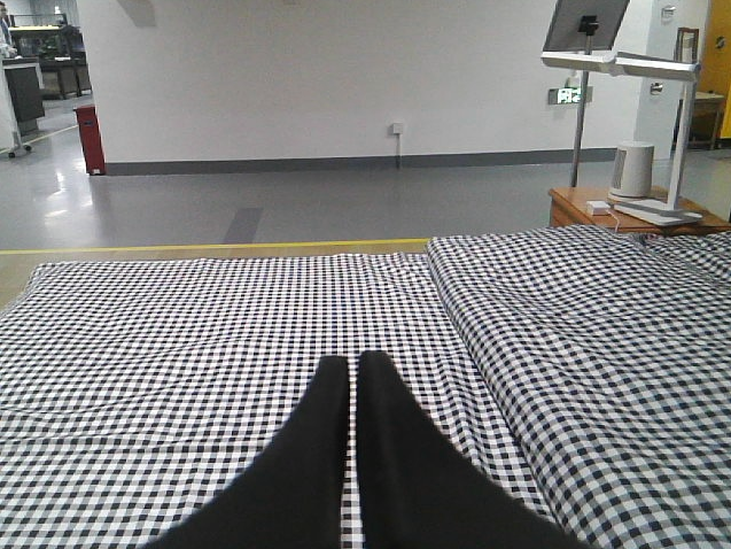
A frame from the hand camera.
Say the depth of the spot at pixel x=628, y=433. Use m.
0.707

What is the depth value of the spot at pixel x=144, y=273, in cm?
141.5

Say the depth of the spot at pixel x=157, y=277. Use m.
1.394

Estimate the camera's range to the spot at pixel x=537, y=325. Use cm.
96.6

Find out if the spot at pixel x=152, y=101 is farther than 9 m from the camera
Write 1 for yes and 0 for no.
0

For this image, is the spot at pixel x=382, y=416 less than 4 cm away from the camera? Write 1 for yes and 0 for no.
0

